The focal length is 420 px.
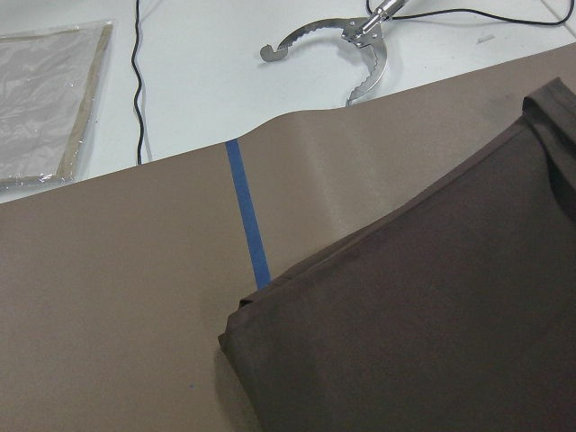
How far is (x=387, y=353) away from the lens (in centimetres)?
23.3

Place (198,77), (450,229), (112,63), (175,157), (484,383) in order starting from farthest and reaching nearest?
(112,63), (198,77), (175,157), (450,229), (484,383)

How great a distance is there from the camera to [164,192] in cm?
32.1

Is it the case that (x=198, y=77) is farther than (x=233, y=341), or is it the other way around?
(x=198, y=77)

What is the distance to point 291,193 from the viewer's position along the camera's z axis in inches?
12.01

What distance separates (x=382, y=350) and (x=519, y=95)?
0.752ft

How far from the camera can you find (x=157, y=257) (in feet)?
0.966

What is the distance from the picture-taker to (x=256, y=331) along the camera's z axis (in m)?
0.247

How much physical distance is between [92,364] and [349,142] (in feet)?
0.769

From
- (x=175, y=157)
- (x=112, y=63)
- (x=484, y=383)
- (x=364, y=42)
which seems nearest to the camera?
(x=484, y=383)

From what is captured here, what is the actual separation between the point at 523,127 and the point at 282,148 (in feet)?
0.561

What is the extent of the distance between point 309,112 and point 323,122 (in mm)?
15

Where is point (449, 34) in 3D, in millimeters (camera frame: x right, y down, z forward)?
(197, -225, 511)

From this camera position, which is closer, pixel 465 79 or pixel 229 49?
pixel 465 79

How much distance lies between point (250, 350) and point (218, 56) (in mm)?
425

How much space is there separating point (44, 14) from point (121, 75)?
0.219 m

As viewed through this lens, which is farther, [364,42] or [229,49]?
[229,49]

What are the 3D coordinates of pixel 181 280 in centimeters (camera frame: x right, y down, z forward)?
(-7.3, 4.2, 28.4)

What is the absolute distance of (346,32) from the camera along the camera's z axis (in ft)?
1.661

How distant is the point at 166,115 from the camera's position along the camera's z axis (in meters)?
0.506

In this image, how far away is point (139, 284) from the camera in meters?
0.286

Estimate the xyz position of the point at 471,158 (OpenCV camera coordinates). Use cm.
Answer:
(12.8, -4.2, 29.2)

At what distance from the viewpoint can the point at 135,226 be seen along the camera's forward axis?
310mm
